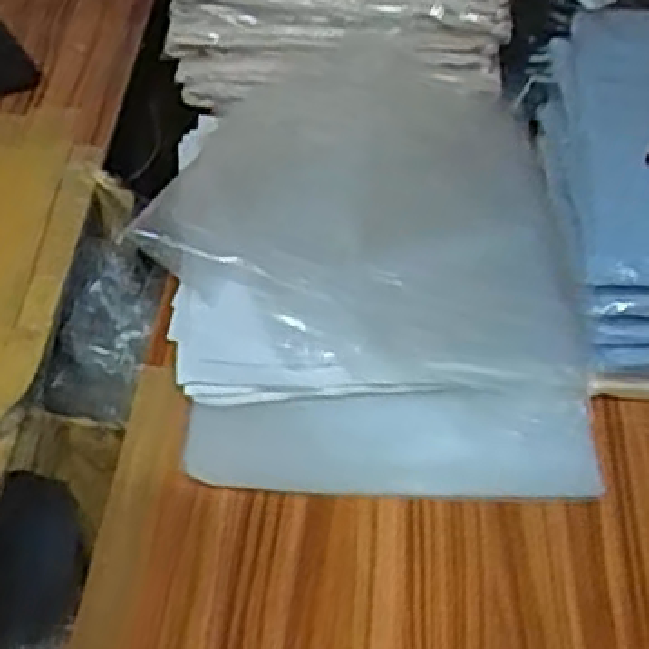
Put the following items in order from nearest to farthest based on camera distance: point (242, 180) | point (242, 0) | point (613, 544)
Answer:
point (613, 544), point (242, 180), point (242, 0)

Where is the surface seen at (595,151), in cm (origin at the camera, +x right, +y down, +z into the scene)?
(16.3, -10.3, 63.0)

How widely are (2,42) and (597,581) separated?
70.4 centimetres

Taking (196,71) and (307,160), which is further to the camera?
(196,71)

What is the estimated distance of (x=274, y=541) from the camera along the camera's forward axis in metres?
0.535

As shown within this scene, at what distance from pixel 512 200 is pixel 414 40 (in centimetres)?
17.2

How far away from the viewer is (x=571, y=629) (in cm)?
50.3

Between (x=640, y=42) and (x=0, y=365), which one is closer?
(x=0, y=365)

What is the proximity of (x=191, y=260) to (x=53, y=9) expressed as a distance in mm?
477

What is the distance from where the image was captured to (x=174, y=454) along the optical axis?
57.8 centimetres

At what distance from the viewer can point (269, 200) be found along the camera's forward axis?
68.0 cm

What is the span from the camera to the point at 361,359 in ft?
1.993

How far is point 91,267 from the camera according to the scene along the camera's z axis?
0.745m

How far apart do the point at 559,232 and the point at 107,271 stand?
1.041ft

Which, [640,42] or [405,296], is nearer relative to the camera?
[405,296]

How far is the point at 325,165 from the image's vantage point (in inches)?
27.42

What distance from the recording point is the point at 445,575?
1.710 feet

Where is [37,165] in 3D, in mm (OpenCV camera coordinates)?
(-217, -119, 773)

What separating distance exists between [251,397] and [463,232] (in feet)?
0.585

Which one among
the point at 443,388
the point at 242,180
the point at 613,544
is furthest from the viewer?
the point at 242,180

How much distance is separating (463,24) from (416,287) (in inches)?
10.77

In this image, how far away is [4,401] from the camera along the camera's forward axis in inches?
23.77

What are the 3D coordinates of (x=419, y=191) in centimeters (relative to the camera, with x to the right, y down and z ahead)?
(6.6, -9.2, 72.1)
